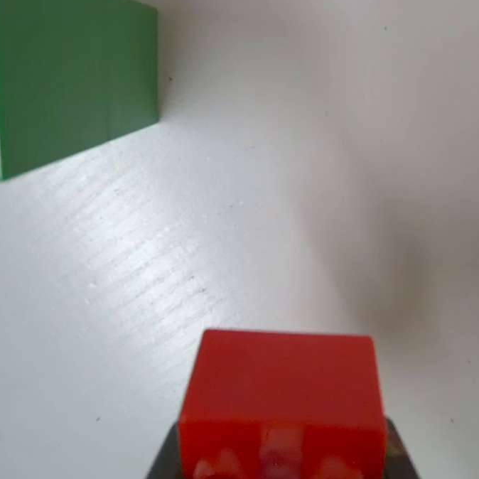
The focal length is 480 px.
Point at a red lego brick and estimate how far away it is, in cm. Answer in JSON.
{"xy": [283, 413], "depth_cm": 7.7}
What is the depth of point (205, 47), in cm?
13.8
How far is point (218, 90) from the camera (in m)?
0.141
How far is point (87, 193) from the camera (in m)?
0.149
